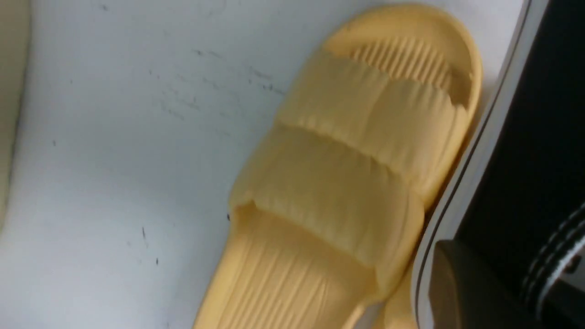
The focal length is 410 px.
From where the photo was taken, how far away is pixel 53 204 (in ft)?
0.96

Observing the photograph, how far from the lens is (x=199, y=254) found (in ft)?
0.89

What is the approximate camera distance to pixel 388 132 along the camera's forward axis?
203 millimetres

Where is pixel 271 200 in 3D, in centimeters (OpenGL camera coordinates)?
(-1.4, -1.4, -19.8)

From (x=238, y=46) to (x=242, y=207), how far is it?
114mm

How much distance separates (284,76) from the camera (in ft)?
0.87

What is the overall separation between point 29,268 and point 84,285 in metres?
0.04

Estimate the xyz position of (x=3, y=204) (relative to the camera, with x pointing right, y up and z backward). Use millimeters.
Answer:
(-208, -23, -291)

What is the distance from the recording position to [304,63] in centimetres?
24.0

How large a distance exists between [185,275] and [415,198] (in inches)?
6.21

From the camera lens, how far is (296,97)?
0.727 feet

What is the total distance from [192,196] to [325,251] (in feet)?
0.32

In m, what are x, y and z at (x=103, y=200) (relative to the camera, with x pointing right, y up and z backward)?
(-0.135, -0.019, -0.284)

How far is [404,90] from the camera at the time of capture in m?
0.21

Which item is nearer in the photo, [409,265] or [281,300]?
[409,265]

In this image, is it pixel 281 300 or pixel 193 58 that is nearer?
pixel 281 300

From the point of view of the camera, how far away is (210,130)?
27.2 cm

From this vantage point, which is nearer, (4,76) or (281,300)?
(281,300)

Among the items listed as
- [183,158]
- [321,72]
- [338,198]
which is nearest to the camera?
[338,198]

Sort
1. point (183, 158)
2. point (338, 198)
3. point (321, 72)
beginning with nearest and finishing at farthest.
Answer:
1. point (338, 198)
2. point (321, 72)
3. point (183, 158)

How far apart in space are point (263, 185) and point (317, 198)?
2.8cm

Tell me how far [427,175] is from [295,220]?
69 mm

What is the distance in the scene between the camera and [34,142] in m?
0.30
